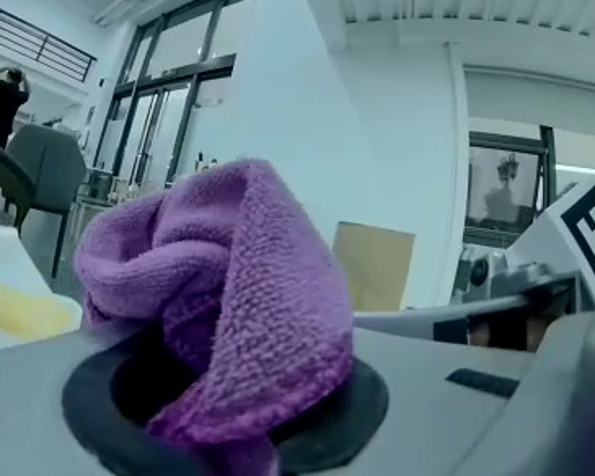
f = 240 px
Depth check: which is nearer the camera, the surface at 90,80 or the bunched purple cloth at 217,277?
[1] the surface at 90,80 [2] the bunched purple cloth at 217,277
[2]
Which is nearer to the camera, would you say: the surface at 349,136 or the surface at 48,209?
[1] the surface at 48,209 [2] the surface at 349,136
[1]
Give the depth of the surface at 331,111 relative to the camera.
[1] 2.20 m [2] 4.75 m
[1]
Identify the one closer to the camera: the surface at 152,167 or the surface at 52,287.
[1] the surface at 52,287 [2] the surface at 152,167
[1]
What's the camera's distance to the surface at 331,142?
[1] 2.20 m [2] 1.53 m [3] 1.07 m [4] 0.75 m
[1]
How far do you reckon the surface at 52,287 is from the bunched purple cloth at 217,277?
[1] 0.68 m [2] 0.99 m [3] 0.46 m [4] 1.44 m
[4]
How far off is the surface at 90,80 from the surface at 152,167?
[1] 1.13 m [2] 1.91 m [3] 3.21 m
[3]
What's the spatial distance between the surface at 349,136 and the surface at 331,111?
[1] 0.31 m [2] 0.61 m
[1]
